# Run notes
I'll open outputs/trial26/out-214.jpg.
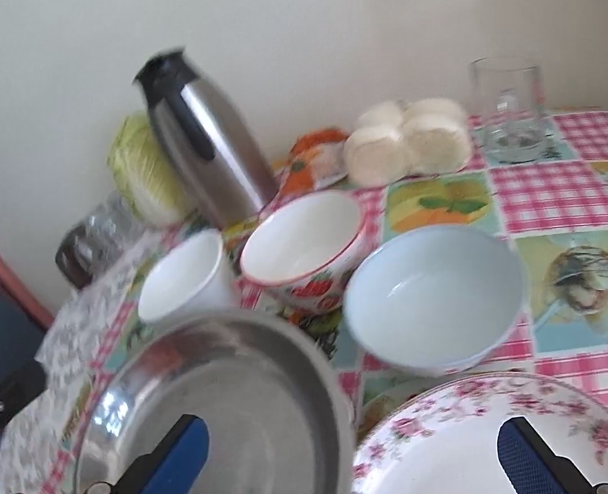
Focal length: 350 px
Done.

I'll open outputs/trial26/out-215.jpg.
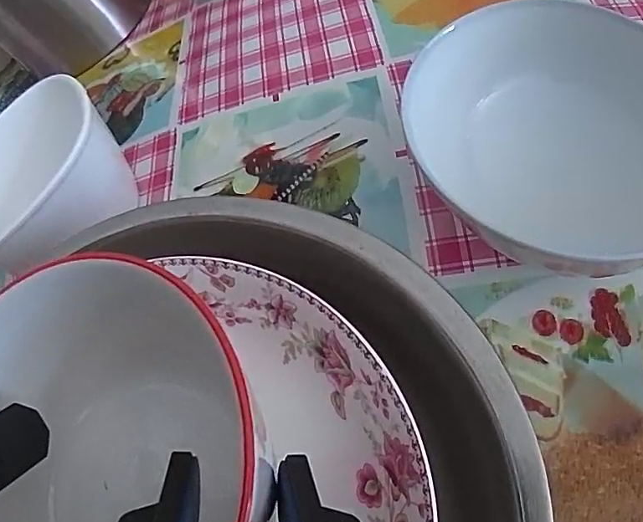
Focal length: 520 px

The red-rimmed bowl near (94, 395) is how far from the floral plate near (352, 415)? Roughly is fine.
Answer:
84 millimetres
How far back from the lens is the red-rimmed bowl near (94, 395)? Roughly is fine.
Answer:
152 millimetres
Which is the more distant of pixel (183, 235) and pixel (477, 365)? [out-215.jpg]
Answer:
pixel (183, 235)
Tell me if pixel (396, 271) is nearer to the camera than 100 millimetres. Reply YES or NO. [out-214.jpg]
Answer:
NO
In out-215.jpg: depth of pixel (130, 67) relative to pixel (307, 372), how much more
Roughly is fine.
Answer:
185 millimetres
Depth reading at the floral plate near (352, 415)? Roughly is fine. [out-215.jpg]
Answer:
142 millimetres
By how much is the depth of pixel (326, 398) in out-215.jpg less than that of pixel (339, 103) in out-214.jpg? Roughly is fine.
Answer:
412 millimetres
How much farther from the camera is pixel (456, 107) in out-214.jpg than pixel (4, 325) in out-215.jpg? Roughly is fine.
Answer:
242 millimetres
